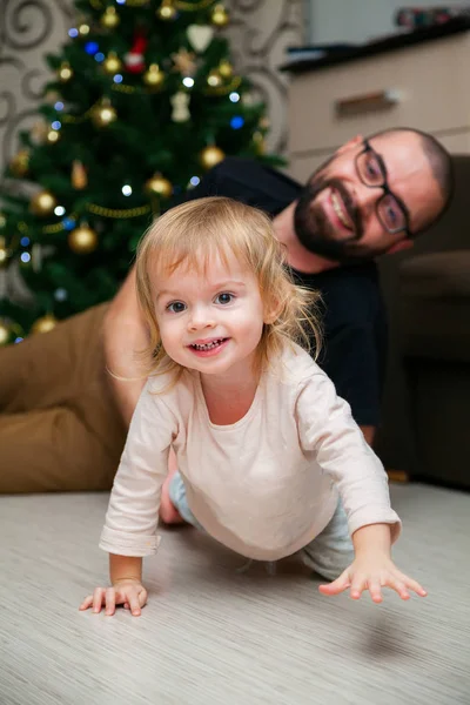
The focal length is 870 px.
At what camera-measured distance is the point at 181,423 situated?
0.98 m

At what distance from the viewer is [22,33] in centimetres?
338

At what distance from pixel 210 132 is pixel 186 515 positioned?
4.83ft

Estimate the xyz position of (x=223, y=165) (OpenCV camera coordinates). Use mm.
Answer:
(-21, -354, 1638)

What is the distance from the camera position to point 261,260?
0.92 meters

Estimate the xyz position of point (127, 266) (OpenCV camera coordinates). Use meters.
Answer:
(-0.31, -0.25, 2.51)

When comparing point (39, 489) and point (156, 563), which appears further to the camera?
point (39, 489)

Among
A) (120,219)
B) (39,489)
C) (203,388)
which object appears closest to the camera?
(203,388)

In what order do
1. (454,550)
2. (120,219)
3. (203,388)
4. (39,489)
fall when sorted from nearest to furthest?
1. (203,388)
2. (454,550)
3. (39,489)
4. (120,219)

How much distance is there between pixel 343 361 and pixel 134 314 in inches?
14.5

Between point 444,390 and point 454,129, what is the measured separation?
908mm

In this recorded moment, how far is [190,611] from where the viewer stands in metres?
0.97

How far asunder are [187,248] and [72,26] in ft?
9.01

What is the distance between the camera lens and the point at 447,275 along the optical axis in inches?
61.9

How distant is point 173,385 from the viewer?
99 cm

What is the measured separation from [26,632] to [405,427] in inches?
39.5

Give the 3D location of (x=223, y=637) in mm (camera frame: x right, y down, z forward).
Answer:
(-11, 293, 892)

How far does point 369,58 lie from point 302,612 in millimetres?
1899

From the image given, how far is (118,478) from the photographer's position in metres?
0.99

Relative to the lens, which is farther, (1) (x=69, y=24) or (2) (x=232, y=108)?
(1) (x=69, y=24)

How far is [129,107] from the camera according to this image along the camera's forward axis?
8.13ft

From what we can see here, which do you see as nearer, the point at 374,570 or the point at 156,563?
the point at 374,570

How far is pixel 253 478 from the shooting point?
0.95 metres
